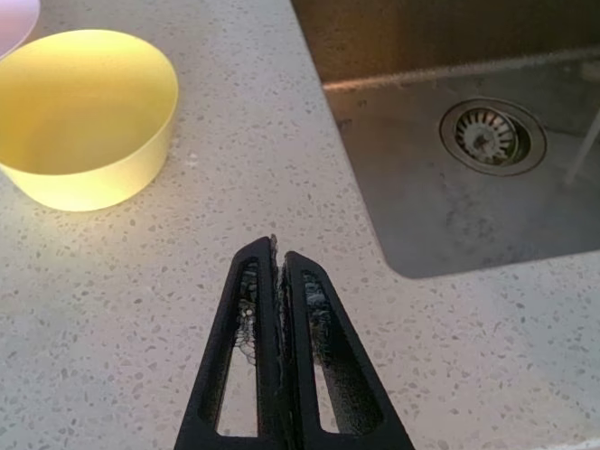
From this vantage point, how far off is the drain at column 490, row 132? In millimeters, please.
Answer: 661 millimeters
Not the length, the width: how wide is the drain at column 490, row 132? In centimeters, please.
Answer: 11.4 centimeters
